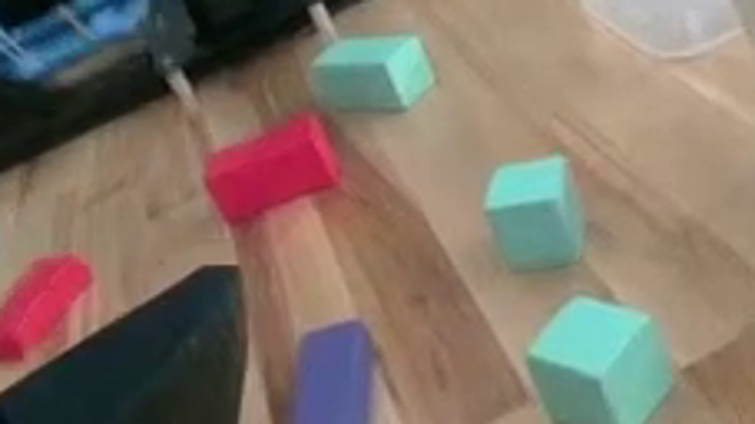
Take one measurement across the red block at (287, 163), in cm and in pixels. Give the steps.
True size: about 6.3 cm
Endpoints: (214, 195), (329, 145)
Size in pixels = sqrt((329 - 214)^2 + (195 - 145)^2) = 125 px
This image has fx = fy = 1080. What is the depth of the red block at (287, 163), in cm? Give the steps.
Depth = focal length * true size / size in pixels = 1080 * 6.3 / 125 = 54.4 cm
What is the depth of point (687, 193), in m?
0.419
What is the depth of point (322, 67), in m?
0.605
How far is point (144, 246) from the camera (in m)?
0.560
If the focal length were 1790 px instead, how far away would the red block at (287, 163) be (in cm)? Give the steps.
Depth = focal length * true size / size in pixels = 1790 * 6.3 / 125 = 90.2 cm
